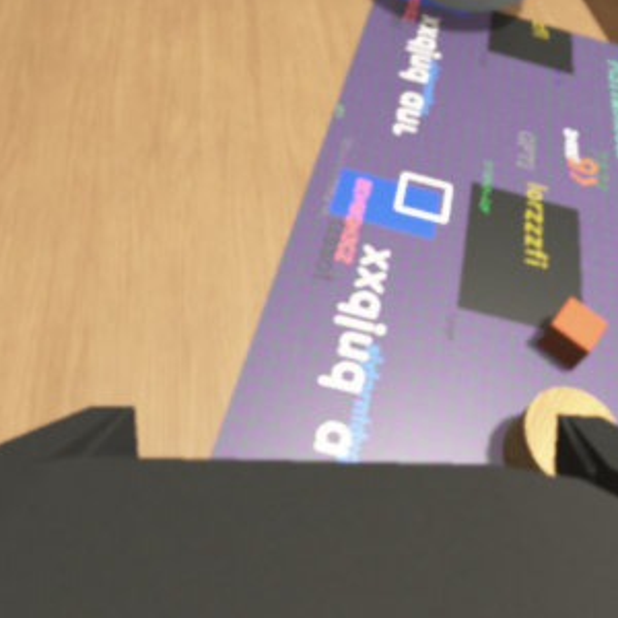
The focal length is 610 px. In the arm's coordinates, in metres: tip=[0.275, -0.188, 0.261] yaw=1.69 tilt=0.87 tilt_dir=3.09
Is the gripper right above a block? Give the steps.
Block: at (571, 334)
Going straight down, the gripper lands at: (286, 584)
Error right in the picture ≈ 0.134 m
Error up in the picture ≈ 0.121 m
Picture right, in the arm's axes = (cos(yaw), sin(yaw)) = (cos(1.69), sin(1.69)) = (-0.119, 0.993)
Picture up, in the arm's axes = (-sin(yaw), cos(yaw)) = (-0.993, -0.119)
Move = error right · picture right + error up · picture up = 0.134 · (-0.119, 0.993) + 0.121 · (-0.993, -0.119) = (-0.136, 0.119) m
New position = tip + move = (0.275, -0.188) + (-0.136, 0.119) = (0.139, -0.069) m
Length of the move = √((-0.136)² + 0.119²) = 0.181 m
Lined up (within 0.02 m)? 0.181 ≥ 0.02, so no
